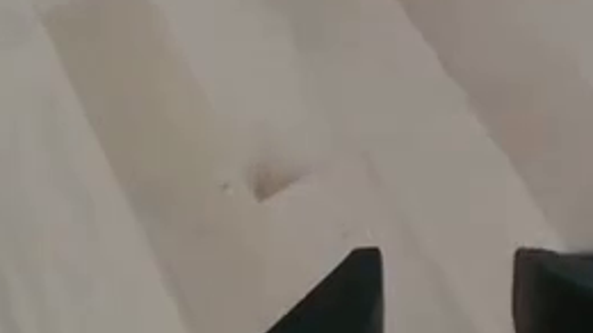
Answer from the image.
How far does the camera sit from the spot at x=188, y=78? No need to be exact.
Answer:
33 cm
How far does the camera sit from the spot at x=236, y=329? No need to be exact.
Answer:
29 cm
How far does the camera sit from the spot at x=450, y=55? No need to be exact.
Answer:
31 cm
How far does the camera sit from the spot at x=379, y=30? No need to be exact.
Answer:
32 cm
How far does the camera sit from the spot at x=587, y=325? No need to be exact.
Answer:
8 cm
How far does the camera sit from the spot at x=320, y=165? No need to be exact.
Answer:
31 cm
